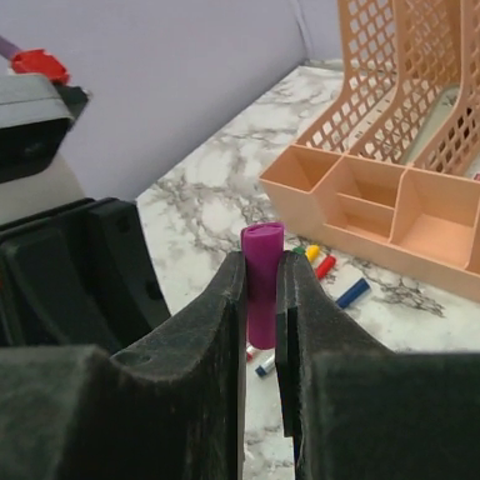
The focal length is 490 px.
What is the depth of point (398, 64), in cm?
55.8
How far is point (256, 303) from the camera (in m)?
0.15
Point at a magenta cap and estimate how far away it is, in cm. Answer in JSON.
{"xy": [260, 240], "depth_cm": 13.9}
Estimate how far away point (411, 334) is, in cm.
44.2
